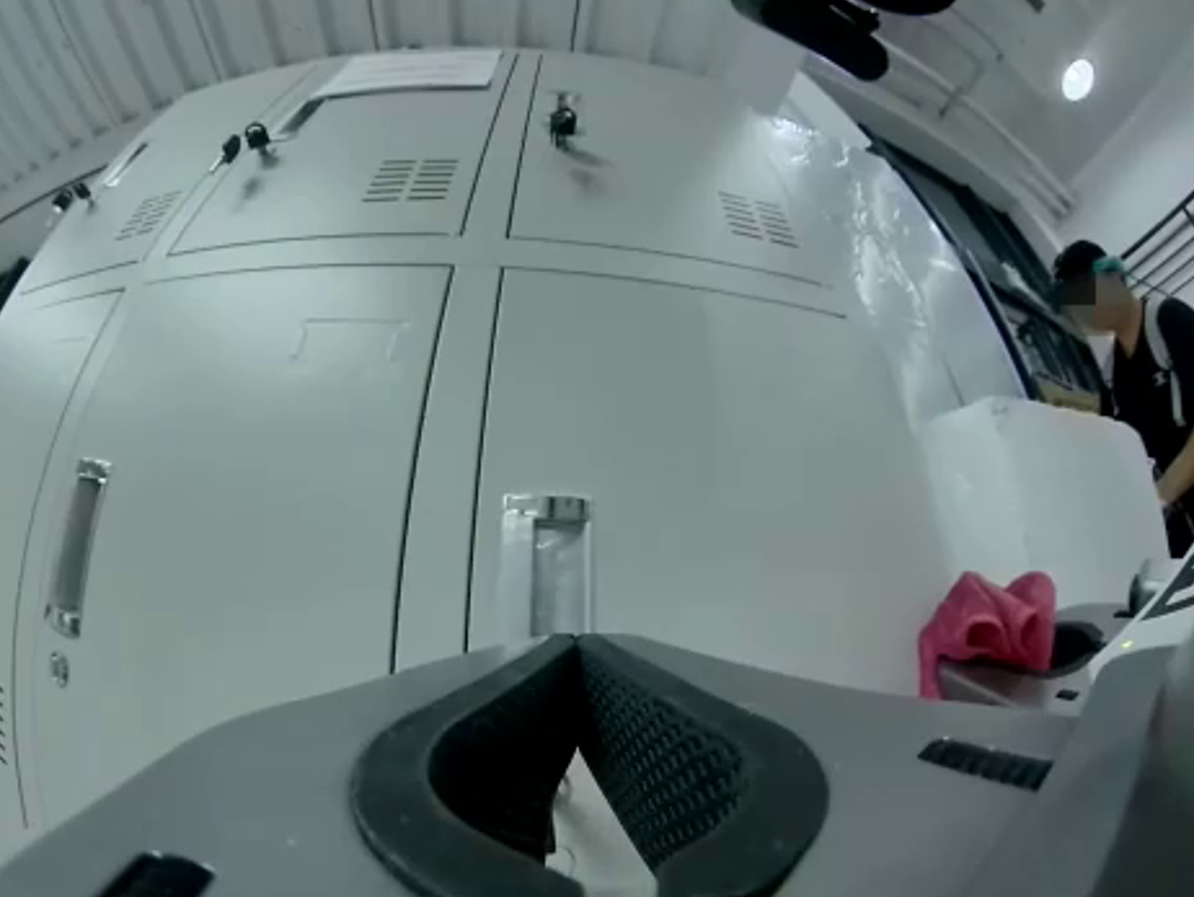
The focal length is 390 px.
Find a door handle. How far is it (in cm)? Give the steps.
Position in the image: (549, 559)
Endpoints: (500, 568), (590, 568)
Span in the image = 590 - 500 = 90 px
True span ≈ 4.1 cm
Depth = focal length * true span / span in the image = 390 * 4.1 / 90 = 17.8 cm
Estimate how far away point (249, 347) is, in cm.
19.6
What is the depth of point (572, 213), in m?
0.263
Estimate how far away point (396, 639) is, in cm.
15.2
